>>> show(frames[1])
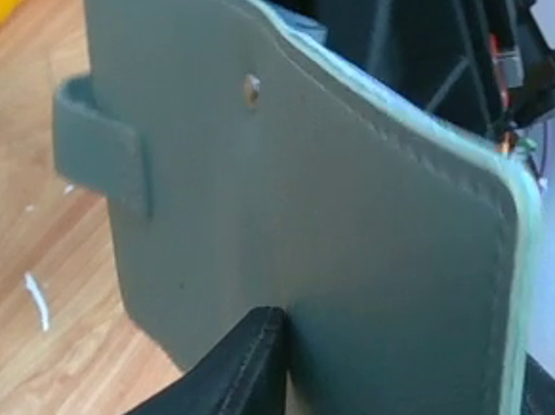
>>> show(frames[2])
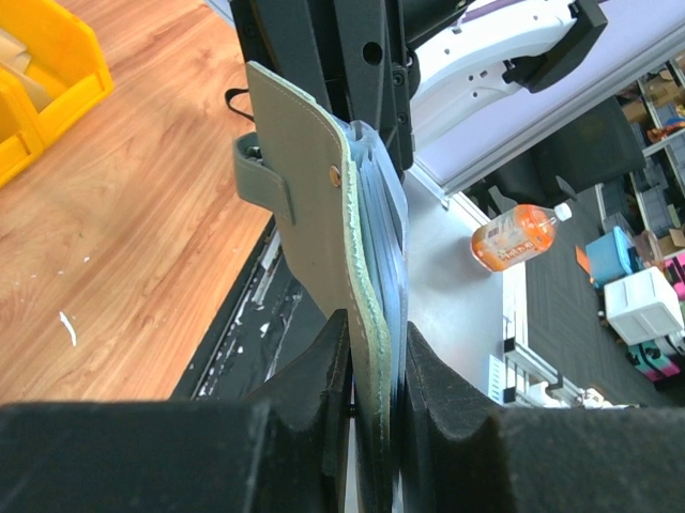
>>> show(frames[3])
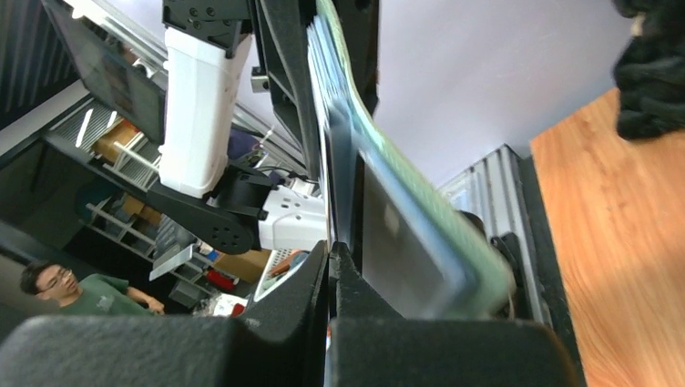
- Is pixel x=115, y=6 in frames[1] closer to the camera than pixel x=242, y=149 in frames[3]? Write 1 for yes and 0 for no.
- 1
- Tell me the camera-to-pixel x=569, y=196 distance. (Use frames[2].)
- About 2.260 metres
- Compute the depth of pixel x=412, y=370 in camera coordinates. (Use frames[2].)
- About 0.095 metres
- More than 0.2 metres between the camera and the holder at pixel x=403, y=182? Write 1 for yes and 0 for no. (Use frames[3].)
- 0
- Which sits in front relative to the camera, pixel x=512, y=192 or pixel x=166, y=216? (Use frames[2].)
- Pixel x=166, y=216
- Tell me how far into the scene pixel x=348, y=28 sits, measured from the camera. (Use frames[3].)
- About 0.191 metres
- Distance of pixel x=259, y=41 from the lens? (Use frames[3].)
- About 0.232 metres
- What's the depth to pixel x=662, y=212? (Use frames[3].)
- About 0.402 metres
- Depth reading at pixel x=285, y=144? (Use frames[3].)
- About 0.767 metres
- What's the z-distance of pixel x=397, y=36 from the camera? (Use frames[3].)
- About 0.611 metres
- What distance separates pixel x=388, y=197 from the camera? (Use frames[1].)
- About 0.107 metres
